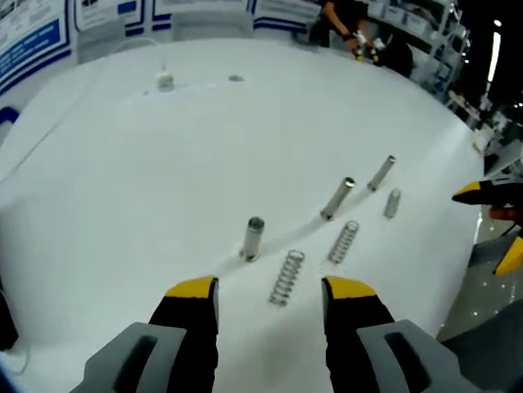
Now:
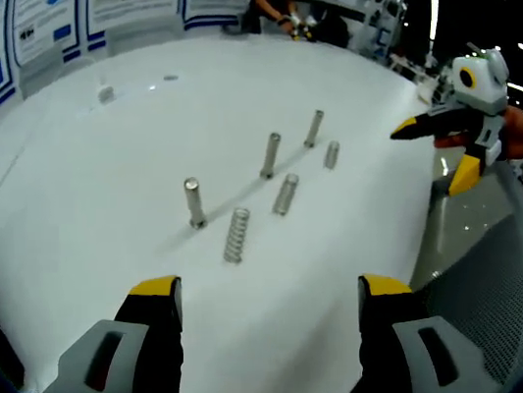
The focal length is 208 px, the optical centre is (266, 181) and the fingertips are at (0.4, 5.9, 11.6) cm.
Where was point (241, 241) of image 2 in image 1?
[291, 284]
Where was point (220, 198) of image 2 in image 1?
[274, 231]
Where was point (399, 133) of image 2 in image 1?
[461, 195]
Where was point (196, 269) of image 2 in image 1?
[240, 304]
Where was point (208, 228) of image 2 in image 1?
[257, 263]
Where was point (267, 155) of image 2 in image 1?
[333, 198]
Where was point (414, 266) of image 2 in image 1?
[441, 326]
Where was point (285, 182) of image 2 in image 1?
[344, 228]
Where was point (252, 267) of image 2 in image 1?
[296, 313]
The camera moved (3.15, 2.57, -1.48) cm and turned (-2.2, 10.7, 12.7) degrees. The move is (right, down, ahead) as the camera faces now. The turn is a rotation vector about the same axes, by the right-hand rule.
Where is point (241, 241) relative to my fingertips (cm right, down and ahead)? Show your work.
In image 1: (291, 284)
Lens distortion: too large to triangulate
Depth ≈ 19.0 cm
Right of the camera = (x - centre x) * depth / focal length = (241 - 266) * 19.0 / 208 = -2.3 cm
Down from the camera = (y - centre y) * depth / focal length = (241 - 181) * 19.0 / 208 = 5.5 cm
Offset = (right, down, depth) - fingertips = (-2.3, 5.5, 19.0) - (0.4, 5.9, 11.6) = (-2.7, -0.4, 7.4) cm
Between the fingers? no
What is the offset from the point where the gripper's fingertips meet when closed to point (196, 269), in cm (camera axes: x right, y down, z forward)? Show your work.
In image 1: (240, 304)
Lens distortion: too large to triangulate
Depth ≈ 16.4 cm
Right of the camera ≈ -6.1 cm
Down from the camera ≈ 7.7 cm
Offset = (right, down, depth) - fingertips = (-6.1, 7.7, 16.4) - (0.4, 5.9, 11.6) = (-6.5, 1.8, 4.8) cm
Between the fingers? no
